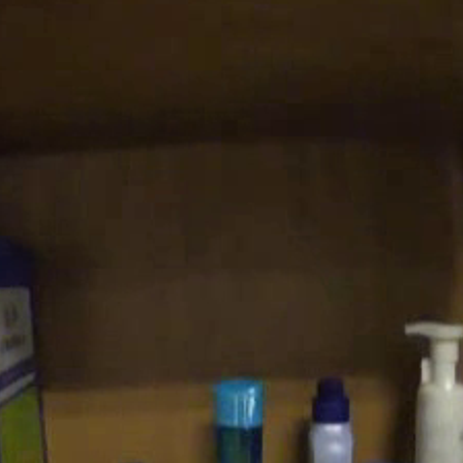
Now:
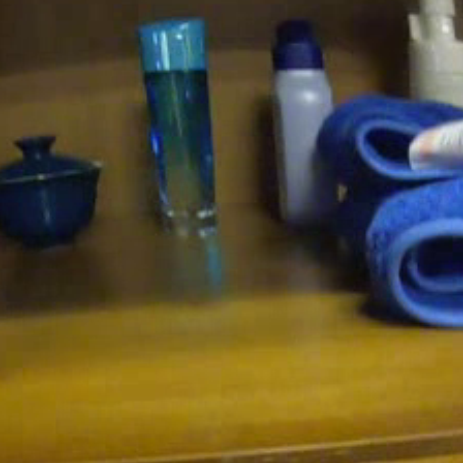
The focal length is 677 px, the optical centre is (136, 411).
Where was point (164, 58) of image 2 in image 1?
[232, 415]
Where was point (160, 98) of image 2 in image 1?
[226, 446]
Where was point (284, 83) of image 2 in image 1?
[318, 433]
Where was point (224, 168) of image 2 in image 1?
out of view
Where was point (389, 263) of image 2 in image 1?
out of view
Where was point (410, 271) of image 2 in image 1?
out of view
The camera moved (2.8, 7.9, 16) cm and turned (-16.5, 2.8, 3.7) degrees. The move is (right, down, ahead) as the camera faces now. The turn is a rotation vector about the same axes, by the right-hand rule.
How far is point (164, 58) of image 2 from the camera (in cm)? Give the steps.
In image 1: (232, 415)
Lens distortion: too large to triangulate
Estimated depth ≈ 33.6 cm
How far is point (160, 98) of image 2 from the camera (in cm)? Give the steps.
In image 1: (226, 446)
Lens distortion: too large to triangulate
Estimated depth ≈ 35.2 cm
